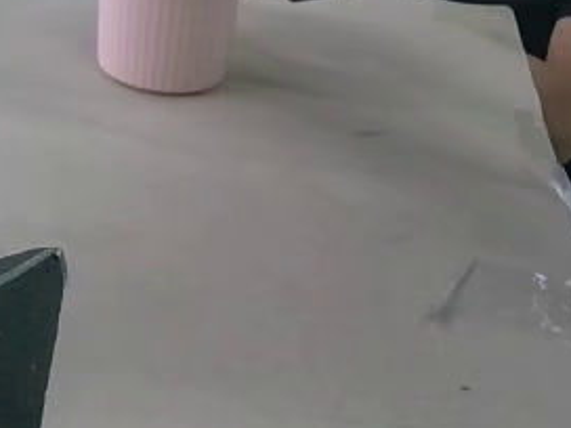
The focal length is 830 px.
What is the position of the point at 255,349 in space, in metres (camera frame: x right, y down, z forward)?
(-0.011, 0.049, 0.296)

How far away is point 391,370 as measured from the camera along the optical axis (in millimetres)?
301

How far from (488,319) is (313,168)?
121 millimetres

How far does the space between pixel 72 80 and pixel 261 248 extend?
16.9 centimetres

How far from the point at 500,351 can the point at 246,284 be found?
0.333 ft

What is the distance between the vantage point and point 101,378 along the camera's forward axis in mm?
271

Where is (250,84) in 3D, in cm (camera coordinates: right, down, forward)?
(-2.0, -7.4, 48.2)

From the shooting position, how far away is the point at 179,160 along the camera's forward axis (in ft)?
1.302

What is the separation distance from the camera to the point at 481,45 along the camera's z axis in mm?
619

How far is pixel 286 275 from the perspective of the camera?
0.336 meters

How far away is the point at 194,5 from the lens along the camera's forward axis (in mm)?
428

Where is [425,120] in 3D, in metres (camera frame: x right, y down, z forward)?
(0.080, -0.054, 0.481)

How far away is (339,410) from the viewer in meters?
0.279

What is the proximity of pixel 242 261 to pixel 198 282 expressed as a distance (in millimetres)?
25

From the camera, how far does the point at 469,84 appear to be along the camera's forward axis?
54.0 cm

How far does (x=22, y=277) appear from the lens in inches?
3.47
